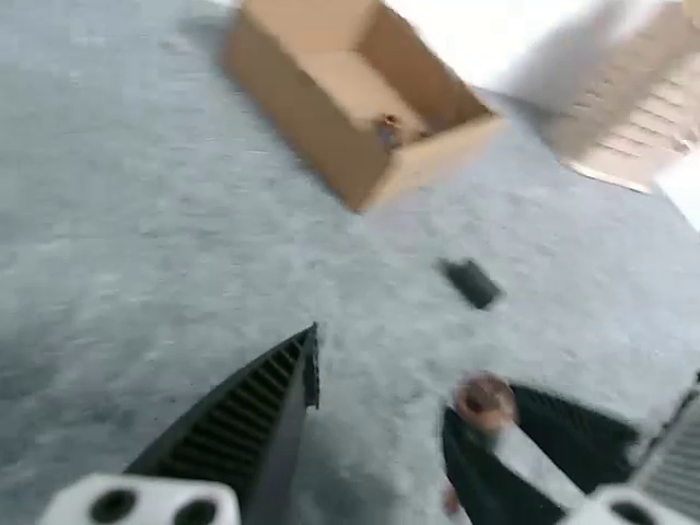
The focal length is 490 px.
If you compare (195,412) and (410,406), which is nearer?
(195,412)

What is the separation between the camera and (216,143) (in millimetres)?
305

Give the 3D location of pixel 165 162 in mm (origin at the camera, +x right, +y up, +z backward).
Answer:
(-104, 55, -277)

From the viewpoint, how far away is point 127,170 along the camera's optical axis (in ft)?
0.86

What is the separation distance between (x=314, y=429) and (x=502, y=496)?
98 mm

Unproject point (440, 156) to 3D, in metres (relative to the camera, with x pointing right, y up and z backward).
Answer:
(0.063, 0.074, -0.349)

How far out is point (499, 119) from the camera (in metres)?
0.39

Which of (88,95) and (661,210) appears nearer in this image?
(88,95)

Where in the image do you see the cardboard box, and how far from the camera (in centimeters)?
(306, 111), 31.9 centimeters

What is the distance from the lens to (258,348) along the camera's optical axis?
0.769 feet

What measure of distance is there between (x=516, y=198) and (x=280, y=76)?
233 millimetres

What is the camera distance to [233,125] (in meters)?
0.32

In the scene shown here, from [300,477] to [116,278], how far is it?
0.12 meters

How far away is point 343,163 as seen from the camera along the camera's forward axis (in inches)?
12.38

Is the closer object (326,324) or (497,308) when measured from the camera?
(326,324)

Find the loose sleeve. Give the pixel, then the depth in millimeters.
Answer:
[471,282], 315 millimeters

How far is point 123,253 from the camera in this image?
23.2 cm

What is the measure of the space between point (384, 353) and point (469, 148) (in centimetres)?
20.0

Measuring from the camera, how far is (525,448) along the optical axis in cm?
27.2
